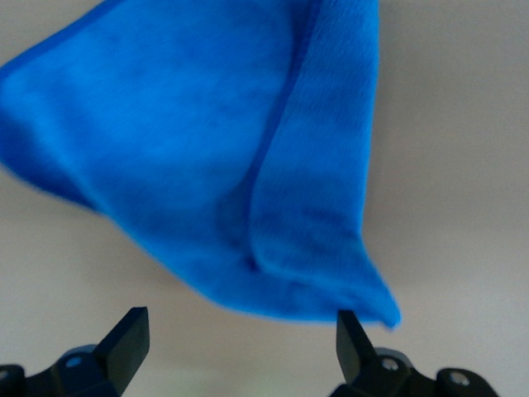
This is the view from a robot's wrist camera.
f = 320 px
What's the move from fingertips to the towel @ (x=207, y=123), per gripper axis in centimetres? -> Left: 2.6 cm, up: 10.2 cm, forward: 4.9 cm
